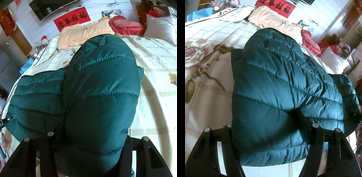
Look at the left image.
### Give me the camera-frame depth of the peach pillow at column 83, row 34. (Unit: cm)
About 75.1 cm from the camera.

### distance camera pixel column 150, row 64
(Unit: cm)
Somewhere near 23.3 cm.

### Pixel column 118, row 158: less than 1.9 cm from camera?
No

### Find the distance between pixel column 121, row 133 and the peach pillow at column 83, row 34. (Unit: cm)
Roughly 92.5 cm in a straight line.

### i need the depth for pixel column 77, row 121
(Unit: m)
Looks like 0.078 m.

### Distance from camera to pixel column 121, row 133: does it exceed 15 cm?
No

